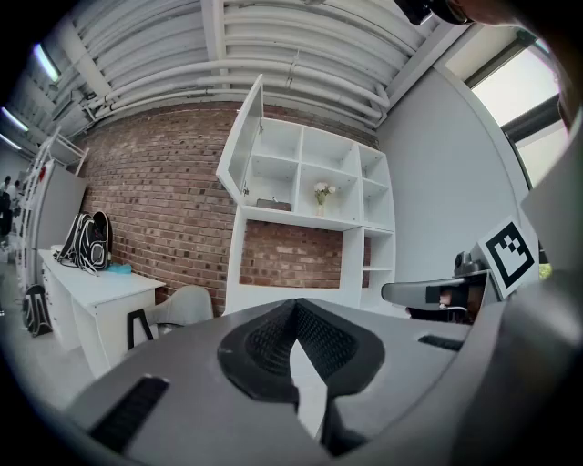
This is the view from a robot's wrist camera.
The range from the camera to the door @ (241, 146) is 488mm.
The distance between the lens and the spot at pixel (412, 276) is 870mm.
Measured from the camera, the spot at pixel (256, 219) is 888mm away.
